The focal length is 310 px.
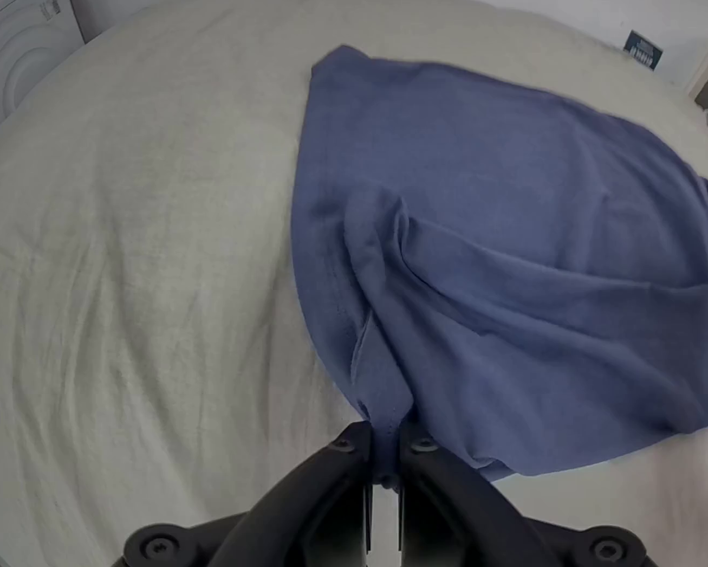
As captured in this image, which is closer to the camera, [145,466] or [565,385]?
[145,466]

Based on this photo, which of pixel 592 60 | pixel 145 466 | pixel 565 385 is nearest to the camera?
pixel 145 466

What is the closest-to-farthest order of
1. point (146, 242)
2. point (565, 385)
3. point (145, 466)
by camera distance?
point (145, 466) → point (565, 385) → point (146, 242)

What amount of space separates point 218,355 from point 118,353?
0.068m

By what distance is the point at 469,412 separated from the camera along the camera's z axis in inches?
5.38

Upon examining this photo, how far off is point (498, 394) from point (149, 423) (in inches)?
7.28

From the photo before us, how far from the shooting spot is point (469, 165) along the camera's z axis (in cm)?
20.2

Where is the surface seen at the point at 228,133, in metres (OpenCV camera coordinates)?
(-0.102, -0.119, 0.216)

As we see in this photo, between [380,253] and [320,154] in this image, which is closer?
[380,253]

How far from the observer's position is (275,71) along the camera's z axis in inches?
10.23

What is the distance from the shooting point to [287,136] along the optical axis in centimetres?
21.3

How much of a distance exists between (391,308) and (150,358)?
136mm

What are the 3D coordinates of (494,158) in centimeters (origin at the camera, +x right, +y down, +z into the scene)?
(10.6, -9.7, 20.7)

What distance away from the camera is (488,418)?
0.137 meters

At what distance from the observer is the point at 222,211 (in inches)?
7.25

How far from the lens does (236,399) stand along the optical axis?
0.139 meters

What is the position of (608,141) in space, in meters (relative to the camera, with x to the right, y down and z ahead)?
(0.276, -0.163, 0.236)

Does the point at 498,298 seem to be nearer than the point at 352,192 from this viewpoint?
Yes

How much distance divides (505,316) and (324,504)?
0.136 m

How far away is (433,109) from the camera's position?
0.228m

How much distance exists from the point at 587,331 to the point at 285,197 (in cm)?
21.3

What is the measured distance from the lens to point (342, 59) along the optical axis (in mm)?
252

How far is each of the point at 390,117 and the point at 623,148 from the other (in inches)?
10.72
